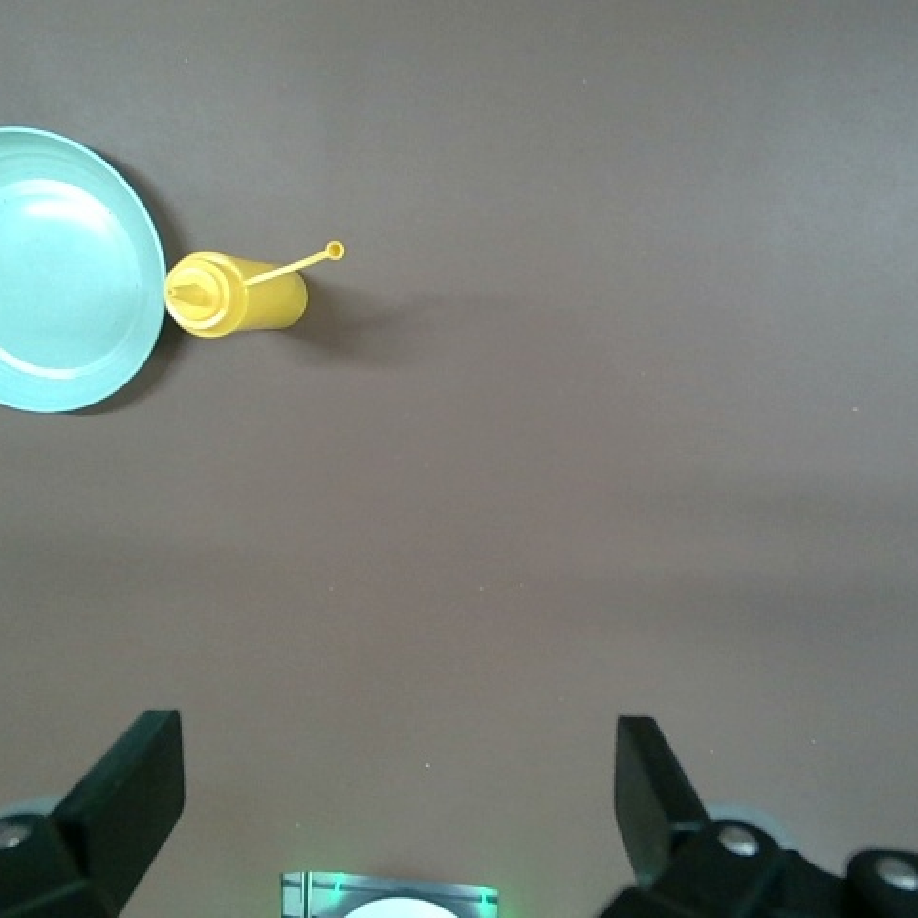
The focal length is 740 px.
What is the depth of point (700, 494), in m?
0.572
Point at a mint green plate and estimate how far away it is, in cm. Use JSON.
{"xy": [25, 247], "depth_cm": 54.0}
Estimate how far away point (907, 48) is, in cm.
49.6
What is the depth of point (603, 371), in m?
0.552
